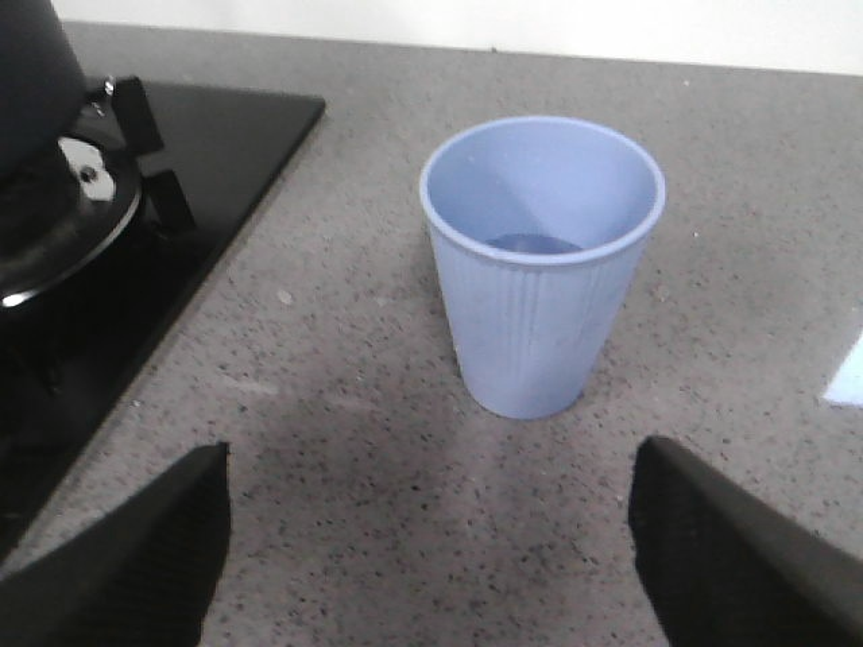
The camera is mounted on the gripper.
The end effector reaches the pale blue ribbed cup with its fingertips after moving 34 mm right, 6 mm up and 98 mm forward.
